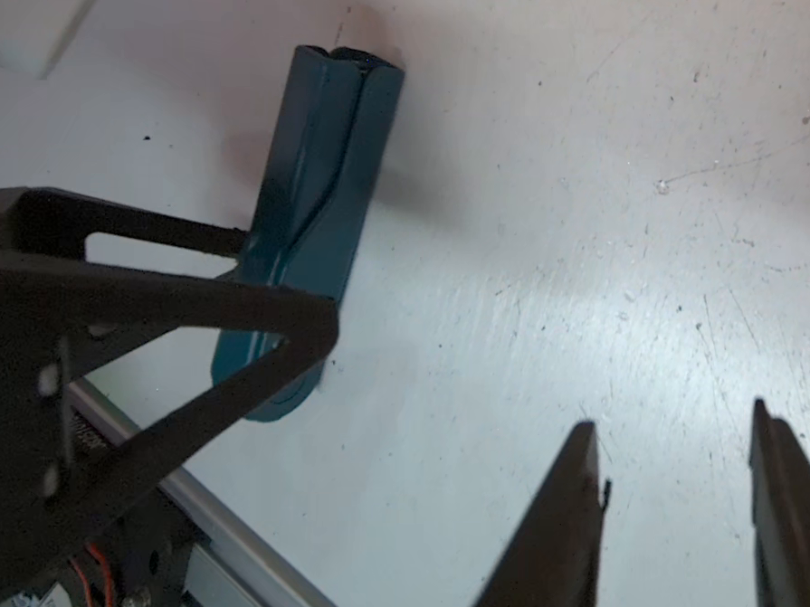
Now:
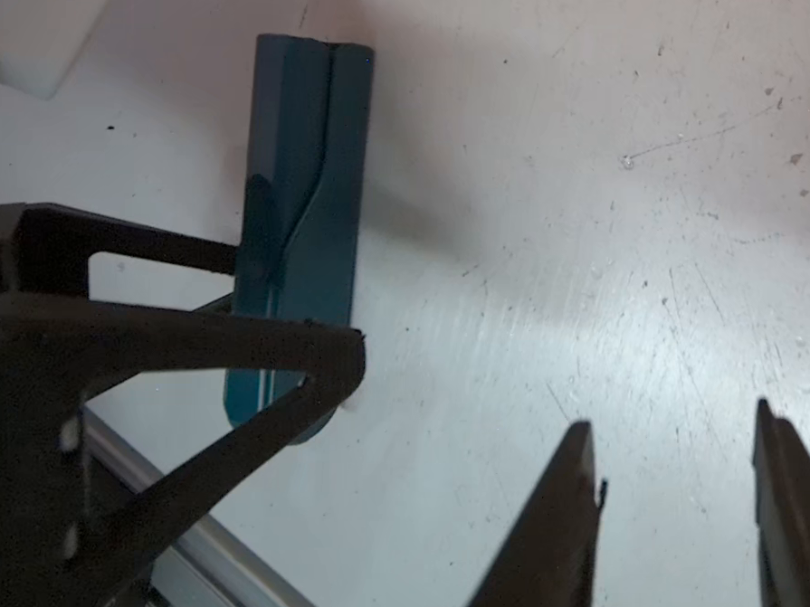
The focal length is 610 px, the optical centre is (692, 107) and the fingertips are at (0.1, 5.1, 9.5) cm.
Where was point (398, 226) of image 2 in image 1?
[430, 239]
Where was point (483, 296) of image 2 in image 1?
[517, 314]
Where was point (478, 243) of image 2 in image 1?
[512, 262]
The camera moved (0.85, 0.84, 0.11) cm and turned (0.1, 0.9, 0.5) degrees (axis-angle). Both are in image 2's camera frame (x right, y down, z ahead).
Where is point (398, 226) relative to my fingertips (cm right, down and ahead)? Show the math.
Match in image 1: (430, 239)
Lens distortion: small
Without the rotation = (430, 239) rotated by (-0.1, -0.9, -0.5) degrees = (420, 243)
Shift in x = 420 - 398 = 22 px
Pixels from centre = 420 - 692 = -272 px
Depth = (focal length * move right - pixels from centre * move ahead) / shift = (610 * 0.85 - (-272) * 0.11) / 22 = (518.5 - (-29.92)) / 22 = 548.42 / 22 = 24.9 cm
Right of the camera ~ -12.0 cm
Down from the camera ~ 4.5 cm
From the fingertips = (right, down, depth) - fingertips = (-12.0, 4.5, 24.9) - (0.1, 5.1, 9.5) = (-12.1, -0.6, 15.4) cm
Would closing now pinch that exact spot? no
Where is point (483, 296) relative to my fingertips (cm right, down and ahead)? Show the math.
Match in image 1: (517, 314)
Lens distortion: small
Without the rotation = (517, 314) rotated by (-0.1, -0.9, -0.5) degrees = (508, 318)
Shift in x = 508 - 483 = 25 px
Pixels from centre = 508 - 692 = -184 px
Depth = (focal length * move right - pixels from centre * move ahead) / shift = (610 * 0.85 - (-184) * 0.11) / 25 = (518.5 - (-20.24)) / 25 = 538.74 / 25 = 21.5 cm
Right of the camera ~ -7.4 cm
Down from the camera ~ 6.2 cm
From the fingertips = (right, down, depth) - fingertips = (-7.4, 6.2, 21.5) - (0.1, 5.1, 9.5) = (-7.5, 1.1, 12.0) cm
Would closing now pinch that exact spot? no
